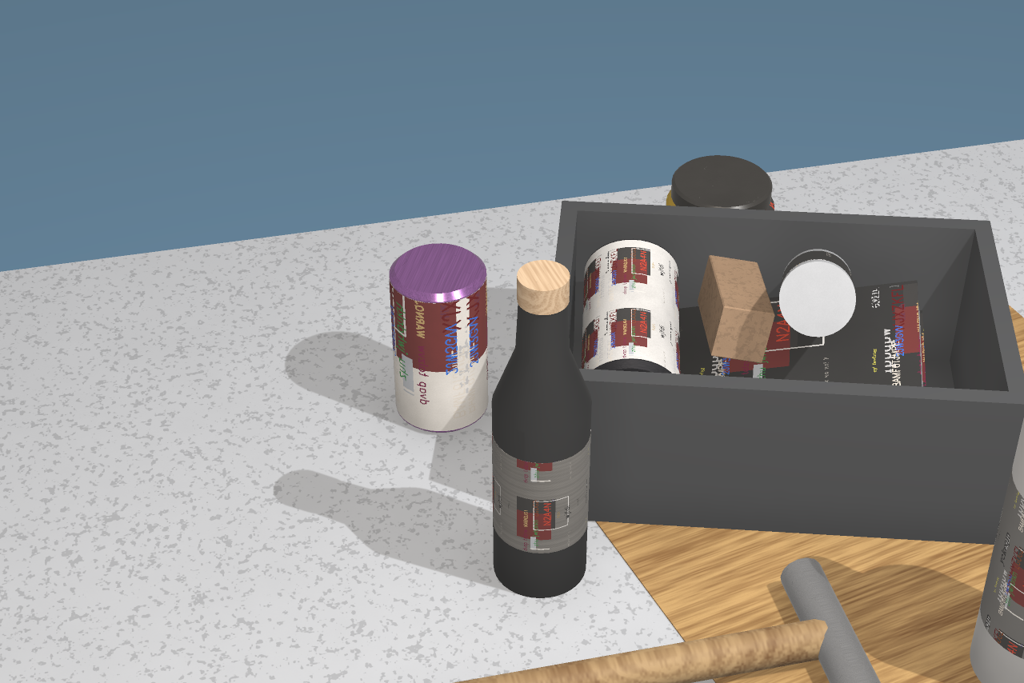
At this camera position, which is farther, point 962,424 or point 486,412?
point 486,412

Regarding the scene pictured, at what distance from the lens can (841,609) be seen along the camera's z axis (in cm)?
109.1

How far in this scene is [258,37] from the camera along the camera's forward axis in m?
3.432

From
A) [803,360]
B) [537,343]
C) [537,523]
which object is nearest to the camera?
[537,343]

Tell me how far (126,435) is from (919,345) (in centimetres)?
54.9

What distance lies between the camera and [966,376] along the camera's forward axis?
1.245 m

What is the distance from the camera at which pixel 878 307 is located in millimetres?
1224

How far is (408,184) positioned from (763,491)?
6.353ft

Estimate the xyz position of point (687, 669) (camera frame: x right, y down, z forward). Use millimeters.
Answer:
(104, 194, 1056)

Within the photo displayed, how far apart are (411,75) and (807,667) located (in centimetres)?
236.6

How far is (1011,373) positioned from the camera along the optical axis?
111.5cm

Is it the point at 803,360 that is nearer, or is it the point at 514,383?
the point at 514,383

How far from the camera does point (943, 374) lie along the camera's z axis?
1.299 meters

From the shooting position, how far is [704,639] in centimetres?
106.9

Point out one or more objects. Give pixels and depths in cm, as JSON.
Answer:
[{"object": "box", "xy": [735, 309], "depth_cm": 115.5}]

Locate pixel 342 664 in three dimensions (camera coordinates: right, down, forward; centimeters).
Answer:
(-10.4, 19.7, 108.7)

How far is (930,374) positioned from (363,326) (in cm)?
42.2

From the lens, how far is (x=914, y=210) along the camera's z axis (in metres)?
1.474
